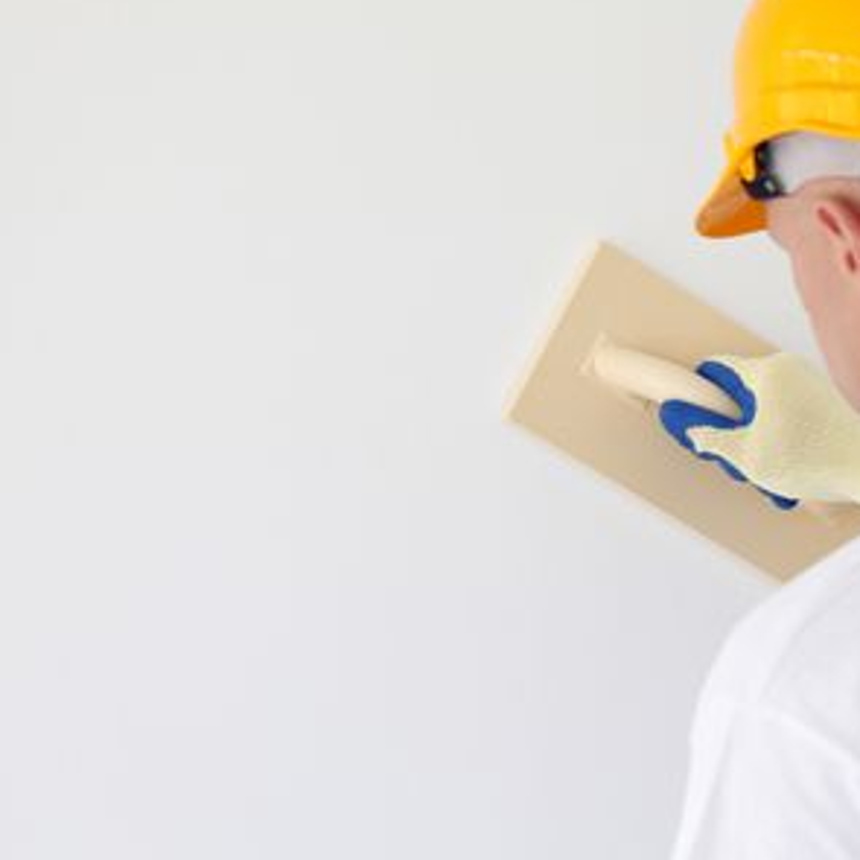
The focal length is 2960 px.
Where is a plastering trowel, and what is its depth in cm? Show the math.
Pixel: (622, 397)
Edge pixels: (564, 301), (803, 567)
Size in the image = sqrt((803 - 564)^2 + (567 - 301)^2) = 358 px
Physical size: about 27.5 cm
Depth = focal length * physical size / size in the image = 2960 * 27.5 / 358 = 227.4 cm
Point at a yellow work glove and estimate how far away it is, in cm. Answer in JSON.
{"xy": [797, 435], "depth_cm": 223.3}
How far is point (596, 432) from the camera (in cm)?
227.1
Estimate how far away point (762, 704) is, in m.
1.550
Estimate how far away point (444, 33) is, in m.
2.232
